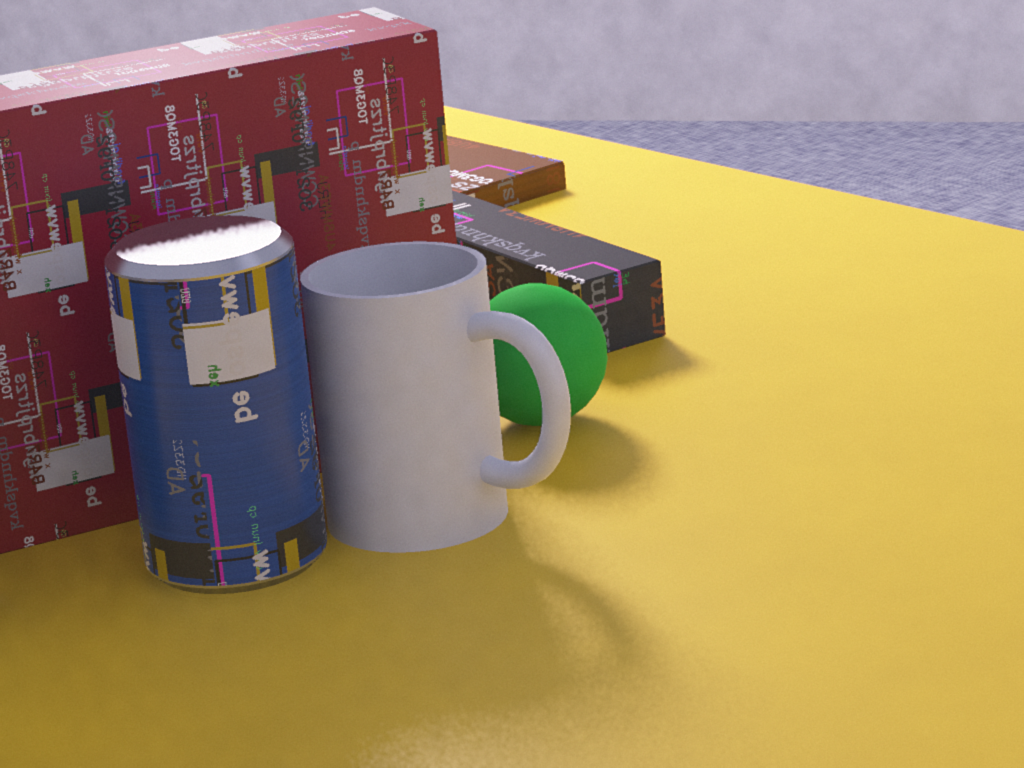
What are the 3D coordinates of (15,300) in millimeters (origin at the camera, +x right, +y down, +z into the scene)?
(-180, -30, 1022)

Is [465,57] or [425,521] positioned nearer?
[425,521]

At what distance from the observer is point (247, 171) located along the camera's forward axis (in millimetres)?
1050

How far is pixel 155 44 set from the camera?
16.318 ft

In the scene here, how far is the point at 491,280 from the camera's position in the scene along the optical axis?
1249 millimetres

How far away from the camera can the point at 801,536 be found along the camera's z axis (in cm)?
100.1

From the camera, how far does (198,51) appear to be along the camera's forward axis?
1.07 meters

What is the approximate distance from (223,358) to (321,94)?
0.14 metres

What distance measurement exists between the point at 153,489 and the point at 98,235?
0.10m

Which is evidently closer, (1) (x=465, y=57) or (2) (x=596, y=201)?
(2) (x=596, y=201)

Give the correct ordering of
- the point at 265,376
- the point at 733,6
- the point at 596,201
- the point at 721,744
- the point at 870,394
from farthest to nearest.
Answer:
1. the point at 733,6
2. the point at 596,201
3. the point at 870,394
4. the point at 265,376
5. the point at 721,744

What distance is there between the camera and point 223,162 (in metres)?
1.04

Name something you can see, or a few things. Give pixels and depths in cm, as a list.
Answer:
- mug (418, 396): 99.7 cm

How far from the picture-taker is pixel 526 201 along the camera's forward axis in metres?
1.44

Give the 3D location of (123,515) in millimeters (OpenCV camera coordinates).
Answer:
(-147, 50, 1064)

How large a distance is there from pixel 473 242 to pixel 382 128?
0.626 ft

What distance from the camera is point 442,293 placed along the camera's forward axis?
99.0 cm

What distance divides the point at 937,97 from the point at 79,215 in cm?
364.7
